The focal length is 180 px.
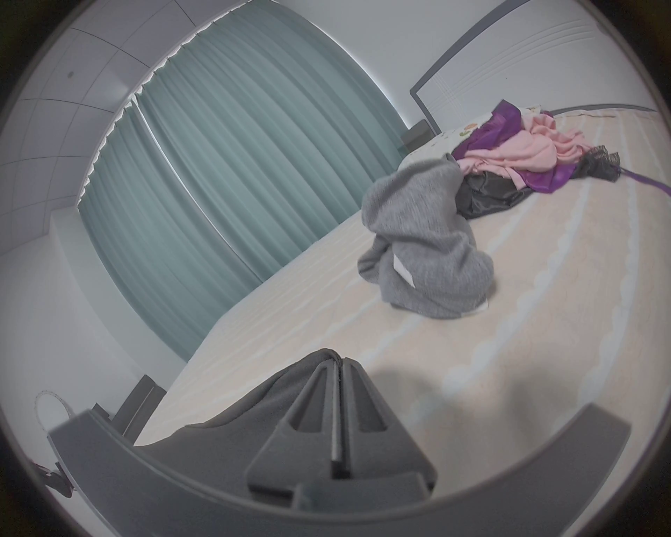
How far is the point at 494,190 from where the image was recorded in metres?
0.203

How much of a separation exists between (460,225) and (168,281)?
7.257 ft

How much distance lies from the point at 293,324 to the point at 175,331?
2.268 metres

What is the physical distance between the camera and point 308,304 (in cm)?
37.4

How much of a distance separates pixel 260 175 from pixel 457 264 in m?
1.442

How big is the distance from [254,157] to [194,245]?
2.985 ft

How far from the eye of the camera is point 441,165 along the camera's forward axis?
0.670 ft

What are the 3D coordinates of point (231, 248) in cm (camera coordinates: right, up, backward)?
(-85.7, 16.6, -136.9)

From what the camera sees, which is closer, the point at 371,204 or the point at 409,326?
the point at 409,326

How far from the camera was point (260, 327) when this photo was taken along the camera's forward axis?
0.449 m

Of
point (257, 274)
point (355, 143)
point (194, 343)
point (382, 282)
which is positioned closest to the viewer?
point (382, 282)

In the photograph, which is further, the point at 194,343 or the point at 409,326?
the point at 194,343

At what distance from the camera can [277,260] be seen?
4.674 feet

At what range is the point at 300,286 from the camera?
0.519 meters

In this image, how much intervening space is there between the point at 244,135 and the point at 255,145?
132mm

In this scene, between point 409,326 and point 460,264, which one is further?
point 409,326

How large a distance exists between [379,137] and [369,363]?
1.577 m

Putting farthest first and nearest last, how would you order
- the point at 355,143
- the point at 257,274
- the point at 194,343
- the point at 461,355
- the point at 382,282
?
the point at 194,343 > the point at 257,274 > the point at 355,143 > the point at 382,282 > the point at 461,355

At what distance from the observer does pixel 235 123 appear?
40.91 inches

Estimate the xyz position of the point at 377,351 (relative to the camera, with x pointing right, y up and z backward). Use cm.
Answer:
(4.2, -8.3, -17.0)

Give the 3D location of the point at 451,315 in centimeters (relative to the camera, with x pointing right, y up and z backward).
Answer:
(10.2, -4.1, -14.0)

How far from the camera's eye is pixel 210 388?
12.48 inches

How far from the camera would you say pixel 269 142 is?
3.705ft
